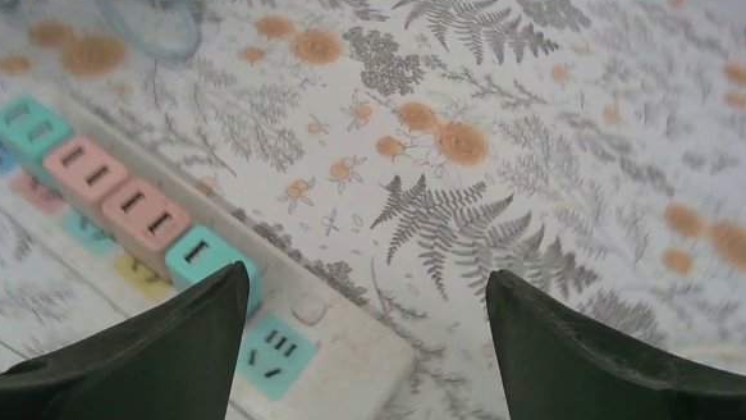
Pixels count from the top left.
If the white power strip located at (328, 409) is tapped gently on its right side as the camera sees it, so it shifts a bit, are the small teal cube-shaped plastic plug located at (27, 127) and the white power strip located at (328, 409) further apart or closer together afterwards? Answer: Closer together
Viewing this photo on a small screen that starts at the top and scrolls down, which of the small teal cube-shaped plastic plug located at (27, 127) or the white power strip located at (328, 409) comes into view first? Answer: The small teal cube-shaped plastic plug
Horizontally speaking, is the white power strip located at (328, 409) between the small teal cube-shaped plastic plug located at (27, 127) and the left edge of the image? Answer: No
If this image were a map with north pointing down, which of the small teal cube-shaped plastic plug located at (27, 127) or the white power strip located at (328, 409) would lie further north? Answer: The white power strip
